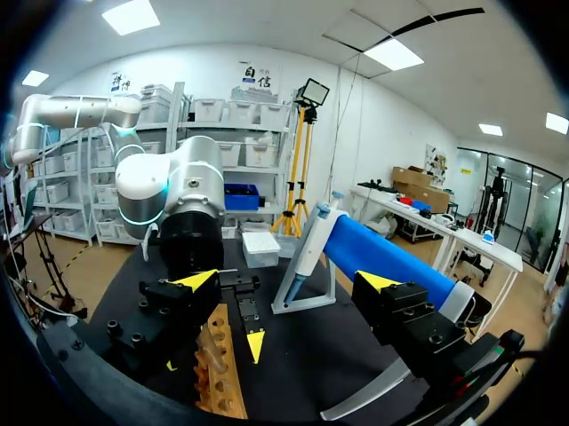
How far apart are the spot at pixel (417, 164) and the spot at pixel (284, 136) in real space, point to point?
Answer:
I'd say 295cm.
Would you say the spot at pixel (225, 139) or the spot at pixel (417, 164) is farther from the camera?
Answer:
The spot at pixel (417, 164) is farther.
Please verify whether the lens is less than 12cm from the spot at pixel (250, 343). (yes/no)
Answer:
No
